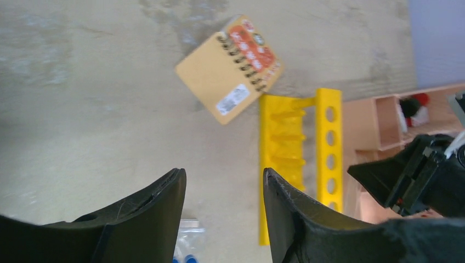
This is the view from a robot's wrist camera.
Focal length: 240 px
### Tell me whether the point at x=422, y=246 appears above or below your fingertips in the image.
Below.

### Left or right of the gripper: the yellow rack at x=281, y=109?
Right.

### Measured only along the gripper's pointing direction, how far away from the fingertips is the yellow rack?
Approx. 19.8 cm.

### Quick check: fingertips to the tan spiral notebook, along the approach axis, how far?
Approx. 20.0 cm.

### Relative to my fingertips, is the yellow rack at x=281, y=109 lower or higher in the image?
Higher.

